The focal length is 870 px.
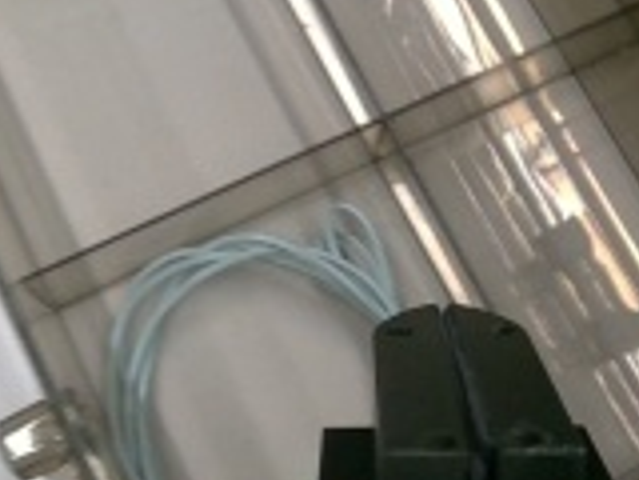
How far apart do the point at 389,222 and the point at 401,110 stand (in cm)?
2.3

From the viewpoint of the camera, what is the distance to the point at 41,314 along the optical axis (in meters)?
0.153

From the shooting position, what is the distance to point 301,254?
0.159 metres

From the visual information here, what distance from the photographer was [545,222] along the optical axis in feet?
0.538

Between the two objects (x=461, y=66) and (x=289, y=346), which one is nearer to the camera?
(x=289, y=346)

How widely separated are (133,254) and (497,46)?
0.269ft

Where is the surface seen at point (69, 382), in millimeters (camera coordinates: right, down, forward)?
(-43, 24, 150)

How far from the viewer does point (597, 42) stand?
0.169m

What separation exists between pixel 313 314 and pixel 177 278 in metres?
0.025

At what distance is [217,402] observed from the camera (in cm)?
14.9

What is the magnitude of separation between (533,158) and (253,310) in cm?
6.2

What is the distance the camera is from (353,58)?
0.172 metres

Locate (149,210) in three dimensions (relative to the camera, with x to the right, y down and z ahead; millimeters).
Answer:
(-30, -5, 160)

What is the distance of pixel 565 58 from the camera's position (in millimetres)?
173

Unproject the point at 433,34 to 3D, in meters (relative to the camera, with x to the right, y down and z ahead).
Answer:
(0.023, -0.041, 0.175)

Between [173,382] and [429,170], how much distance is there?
0.202ft

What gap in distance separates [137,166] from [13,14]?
0.039m

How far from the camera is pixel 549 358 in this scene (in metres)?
0.156

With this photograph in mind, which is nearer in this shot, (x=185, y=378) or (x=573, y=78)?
(x=185, y=378)

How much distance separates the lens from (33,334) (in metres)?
0.152
